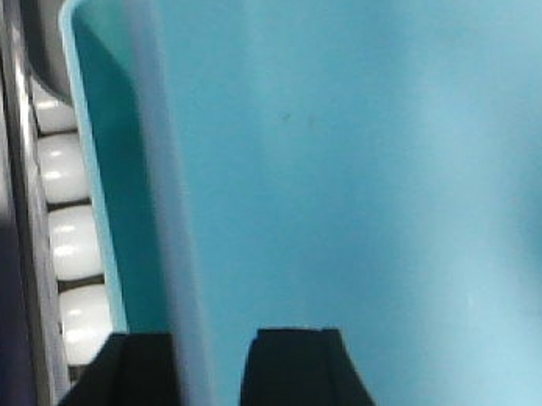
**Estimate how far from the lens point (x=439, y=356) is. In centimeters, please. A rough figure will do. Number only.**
20

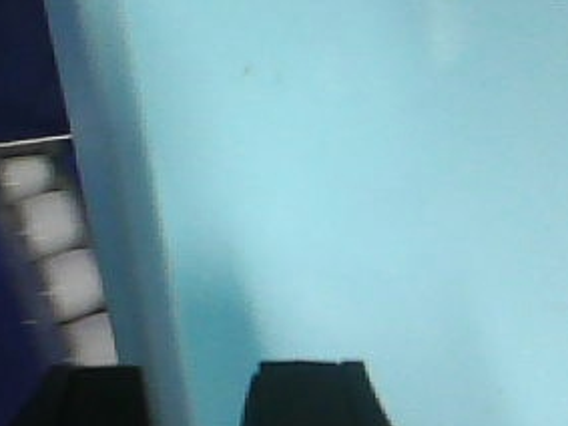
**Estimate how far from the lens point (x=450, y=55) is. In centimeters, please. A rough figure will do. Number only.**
21

